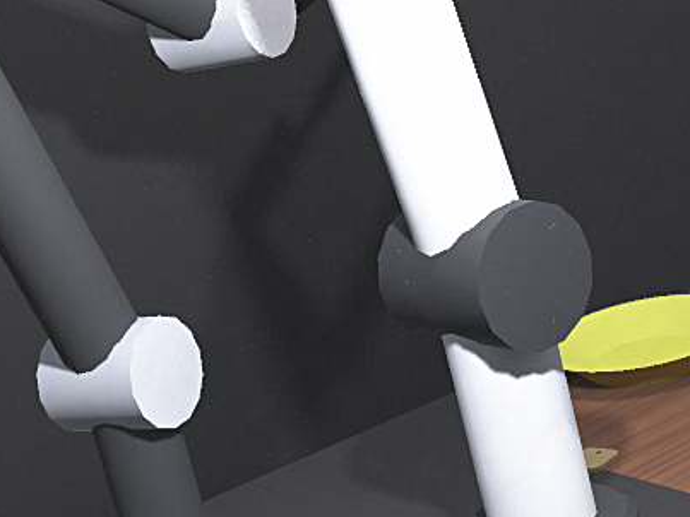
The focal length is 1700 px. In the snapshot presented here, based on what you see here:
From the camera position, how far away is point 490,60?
4.809 ft

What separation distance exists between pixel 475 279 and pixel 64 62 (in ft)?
1.976

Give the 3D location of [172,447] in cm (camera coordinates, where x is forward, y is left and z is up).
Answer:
(90.8, 9.2, -10.0)

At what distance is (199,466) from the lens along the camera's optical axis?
1.374 m

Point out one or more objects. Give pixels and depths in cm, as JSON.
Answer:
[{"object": "plate", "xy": [651, 338], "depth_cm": 117.2}]

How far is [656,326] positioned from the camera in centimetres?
117.9

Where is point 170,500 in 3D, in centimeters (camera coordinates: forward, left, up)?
(90.8, 9.3, -12.9)

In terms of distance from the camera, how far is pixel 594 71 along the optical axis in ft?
4.984

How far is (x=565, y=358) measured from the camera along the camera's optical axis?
114.6cm

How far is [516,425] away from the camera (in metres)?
0.814

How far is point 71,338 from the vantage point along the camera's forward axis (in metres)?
0.874

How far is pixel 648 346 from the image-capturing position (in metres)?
1.157
